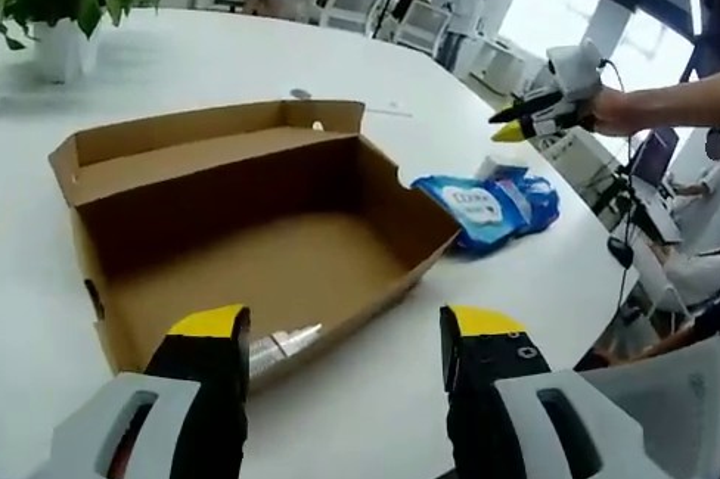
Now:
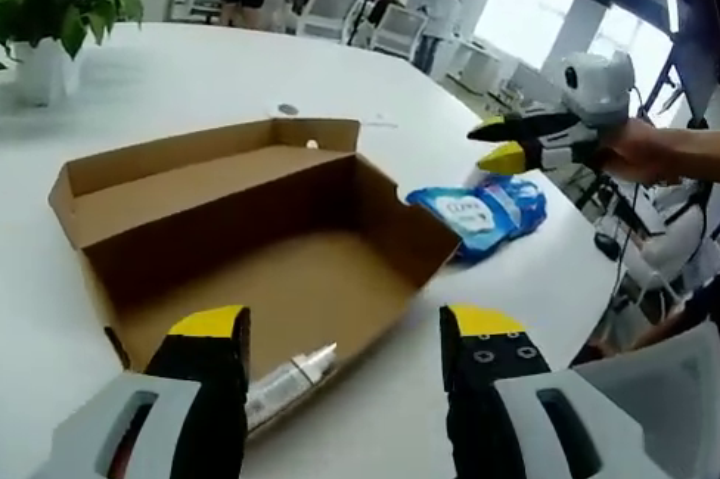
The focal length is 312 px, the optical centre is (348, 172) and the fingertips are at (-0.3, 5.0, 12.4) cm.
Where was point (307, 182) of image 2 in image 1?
[309, 159]
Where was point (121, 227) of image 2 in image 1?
[119, 188]
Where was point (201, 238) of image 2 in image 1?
[198, 207]
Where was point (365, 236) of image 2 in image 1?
[364, 217]
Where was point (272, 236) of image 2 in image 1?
[272, 212]
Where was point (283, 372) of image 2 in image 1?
[262, 348]
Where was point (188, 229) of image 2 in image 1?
[184, 196]
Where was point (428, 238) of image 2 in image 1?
[426, 221]
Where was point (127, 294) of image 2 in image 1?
[121, 260]
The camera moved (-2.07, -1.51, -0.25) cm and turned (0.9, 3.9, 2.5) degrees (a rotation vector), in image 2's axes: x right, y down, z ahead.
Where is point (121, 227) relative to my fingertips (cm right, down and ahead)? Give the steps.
In image 1: (119, 188)
Lens distortion: too large to triangulate
Depth ≈ 17.3 cm
Right of the camera ≈ -15.8 cm
Down from the camera ≈ 3.9 cm
Offset = (right, down, depth) - fingertips = (-15.8, 3.9, 17.3) - (-0.3, 5.0, 12.4) = (-15.5, -1.1, 4.9) cm
Between the fingers? no
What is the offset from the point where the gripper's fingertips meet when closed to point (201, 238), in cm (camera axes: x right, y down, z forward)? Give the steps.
In image 1: (198, 207)
Lens distortion: significant, but it mostly cancels in the depth
Corrected for the turn = (198, 207) rotated by (-0.9, -3.9, -2.5) degrees = (172, 221)
Parallax in x = 172 - 201 = -29 px
Pixels from centre = 172 - 348 = -176 px
Depth = (focal length · move right - pixels from centre · move ahead) / parallax = (312 · (-2.07) - (-176) · (-0.25)) / (-29) = (-645.84 - 44) / (-29) = -689.84 / (-29) = 23.8 cm
Right of the camera ≈ -12.4 cm
Down from the camera ≈ 5.6 cm
Offset = (right, down, depth) - fingertips = (-12.4, 5.6, 23.8) - (-0.3, 5.0, 12.4) = (-12.1, 0.6, 11.4) cm
Between the fingers? no
